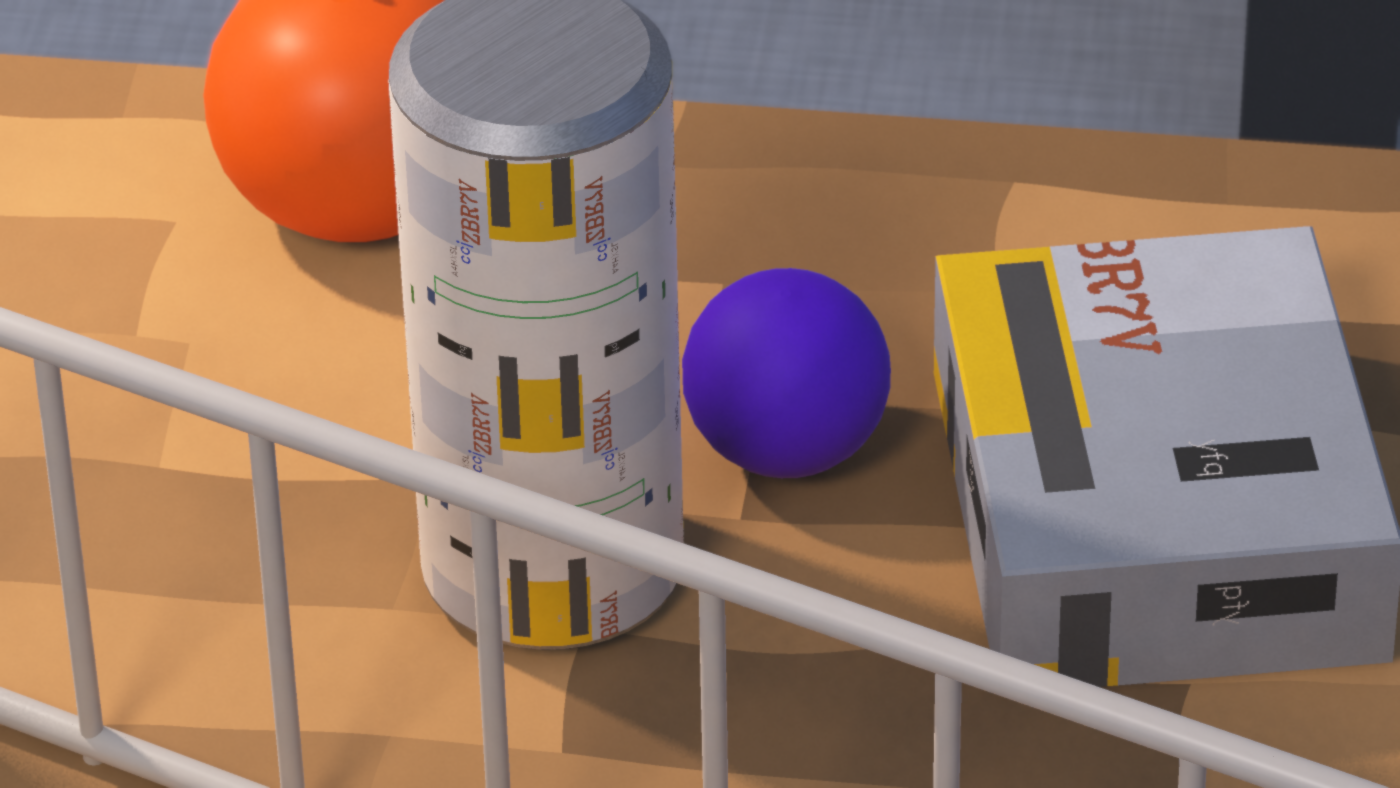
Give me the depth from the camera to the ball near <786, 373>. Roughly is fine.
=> 45 inches.
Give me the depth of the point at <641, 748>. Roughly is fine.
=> 43 inches.
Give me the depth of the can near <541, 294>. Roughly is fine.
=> 42 inches.
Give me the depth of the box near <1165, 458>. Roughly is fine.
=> 44 inches.
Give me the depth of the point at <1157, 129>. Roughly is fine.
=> 101 inches.
